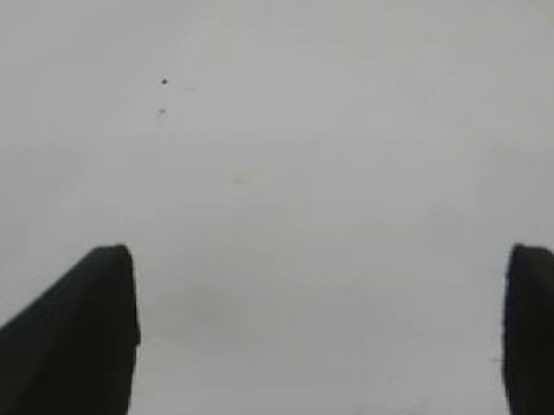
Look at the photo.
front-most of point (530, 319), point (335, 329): point (530, 319)
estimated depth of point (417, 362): 35.7cm
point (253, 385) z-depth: 35.8cm
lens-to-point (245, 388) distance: 35.7cm
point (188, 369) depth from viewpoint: 36.3cm
